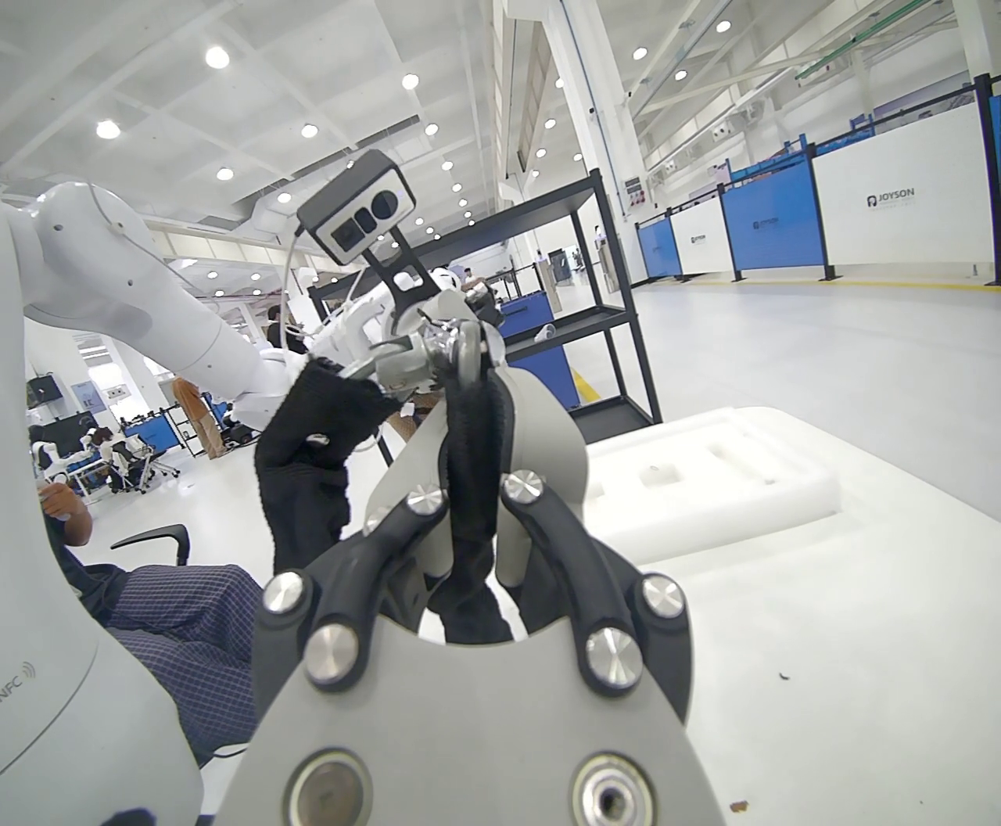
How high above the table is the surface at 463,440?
Its height is 0.282 meters.
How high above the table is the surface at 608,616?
Its height is 0.262 meters.
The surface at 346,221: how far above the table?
It's 0.379 meters up.
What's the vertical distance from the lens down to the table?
It's 0.321 meters up.
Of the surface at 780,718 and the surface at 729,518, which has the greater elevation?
It's the surface at 729,518.
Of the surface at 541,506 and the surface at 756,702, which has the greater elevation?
The surface at 541,506 is higher.
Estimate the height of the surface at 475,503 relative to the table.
It's 0.261 meters up.
